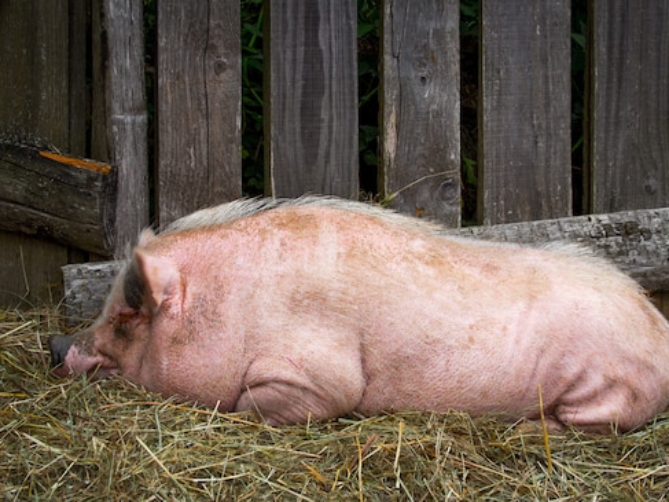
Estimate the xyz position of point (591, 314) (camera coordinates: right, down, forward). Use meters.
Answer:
(0.90, 0.22, 4.52)

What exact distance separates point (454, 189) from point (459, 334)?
3.73 feet

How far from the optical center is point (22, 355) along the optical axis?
4.91 m

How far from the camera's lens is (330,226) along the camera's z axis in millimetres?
4625

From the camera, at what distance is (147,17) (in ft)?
20.2

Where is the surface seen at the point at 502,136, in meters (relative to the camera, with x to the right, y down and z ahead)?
(0.71, -0.48, 5.49)

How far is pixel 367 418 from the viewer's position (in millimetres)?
4417

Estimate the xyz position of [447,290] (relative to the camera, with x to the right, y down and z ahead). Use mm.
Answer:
(394, 139, 4526)

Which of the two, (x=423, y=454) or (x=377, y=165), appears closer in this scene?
(x=423, y=454)

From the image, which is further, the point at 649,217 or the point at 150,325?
the point at 649,217

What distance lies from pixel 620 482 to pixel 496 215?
5.69 ft

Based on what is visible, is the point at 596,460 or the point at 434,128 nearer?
the point at 596,460

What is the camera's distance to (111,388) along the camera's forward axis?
14.9 feet

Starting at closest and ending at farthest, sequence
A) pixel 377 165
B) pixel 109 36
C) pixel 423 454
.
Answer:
1. pixel 423 454
2. pixel 109 36
3. pixel 377 165

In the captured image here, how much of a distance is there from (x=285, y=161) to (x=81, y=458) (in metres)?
1.80

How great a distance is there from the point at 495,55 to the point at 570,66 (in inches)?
15.4

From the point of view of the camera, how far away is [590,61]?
5.63 m

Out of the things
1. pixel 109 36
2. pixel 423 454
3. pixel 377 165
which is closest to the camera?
pixel 423 454

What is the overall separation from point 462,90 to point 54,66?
220cm

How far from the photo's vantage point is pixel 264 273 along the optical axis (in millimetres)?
4513

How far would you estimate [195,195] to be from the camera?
5.25 metres

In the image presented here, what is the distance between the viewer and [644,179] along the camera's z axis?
573cm

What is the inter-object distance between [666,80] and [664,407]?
1688 millimetres
